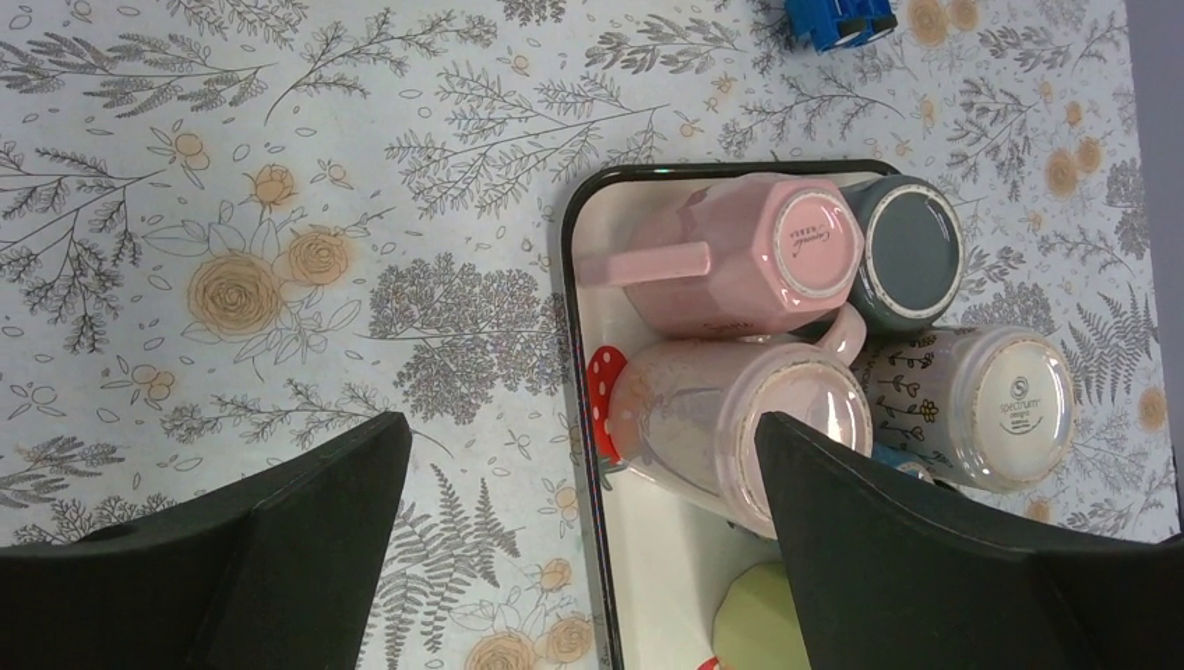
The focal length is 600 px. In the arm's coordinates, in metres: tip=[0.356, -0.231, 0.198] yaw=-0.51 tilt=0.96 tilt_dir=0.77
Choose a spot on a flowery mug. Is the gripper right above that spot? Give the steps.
Flowery mug: pixel (697, 390)
Spot straight below the gripper: (460, 384)
Gap right in the picture ~ 0.093 m
Gap up in the picture ~ 0.000 m
Picture right, in the arm's axes = (cos(yaw), sin(yaw)) = (cos(-0.51), sin(-0.51)) = (0.873, -0.488)
Picture up, in the arm's axes = (-sin(yaw), cos(yaw)) = (0.488, 0.873)
Move = gap right * picture right + gap up * picture up = 0.093 * (0.873, -0.488) + 0.000 * (0.488, 0.873) = (0.081, -0.045) m
New position = tip + move = (0.356, -0.231) + (0.081, -0.045) = (0.437, -0.276) m
Distance to move = sqrt(0.081**2 + (-0.045)**2) = 0.093 m
Lined up (within 0.02 m)? 0.093 >= 0.02, so no
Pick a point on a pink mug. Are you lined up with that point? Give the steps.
Pink mug: pixel (737, 265)
Spot straight below the gripper: (460, 384)
Gap right in the picture ~ 0.101 m
Gap up in the picture ~ 0.055 m
Picture right, in the arm's axes = (cos(yaw), sin(yaw)) = (cos(-0.51), sin(-0.51)) = (0.873, -0.488)
Picture up, in the arm's axes = (-sin(yaw), cos(yaw)) = (0.488, 0.873)
Move = gap right * picture right + gap up * picture up = 0.101 * (0.873, -0.488) + 0.055 * (0.488, 0.873) = (0.115, -0.001) m
New position = tip + move = (0.356, -0.231) + (0.115, -0.001) = (0.471, -0.232) m
Distance to move = sqrt(0.115**2 + (-0.001)**2) = 0.115 m
Lined up (within 0.02 m)? 0.115 >= 0.02, so no
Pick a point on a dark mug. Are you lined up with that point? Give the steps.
Dark mug: pixel (911, 271)
Spot straight below the gripper: (460, 384)
Gap right in the picture ~ 0.218 m
Gap up in the picture ~ 0.061 m
Picture right, in the arm's axes = (cos(yaw), sin(yaw)) = (cos(-0.51), sin(-0.51)) = (0.873, -0.488)
Picture up, in the arm's axes = (-sin(yaw), cos(yaw)) = (0.488, 0.873)
Move = gap right * picture right + gap up * picture up = 0.218 * (0.873, -0.488) + 0.061 * (0.488, 0.873) = (0.220, -0.053) m
New position = tip + move = (0.356, -0.231) + (0.220, -0.053) = (0.576, -0.284) m
Distance to move = sqrt(0.220**2 + (-0.053)**2) = 0.226 m
Lined up (within 0.02 m)? 0.226 >= 0.02, so no
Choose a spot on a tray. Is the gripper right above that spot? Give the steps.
Tray: pixel (672, 554)
Spot straight below the gripper: (460, 384)
Gap right in the picture ~ 0.127 m
Gap up in the picture ~ -0.104 m
Picture right, in the arm's axes = (cos(yaw), sin(yaw)) = (cos(-0.51), sin(-0.51)) = (0.873, -0.488)
Picture up, in the arm's axes = (-sin(yaw), cos(yaw)) = (0.488, 0.873)
Move = gap right * picture right + gap up * picture up = 0.127 * (0.873, -0.488) + (-0.104) * (0.488, 0.873) = (0.060, -0.153) m
New position = tip + move = (0.356, -0.231) + (0.060, -0.153) = (0.416, -0.384) m
Distance to move = sqrt(0.060**2 + (-0.153)**2) = 0.164 m
Lined up (within 0.02 m)? 0.164 >= 0.02, so no
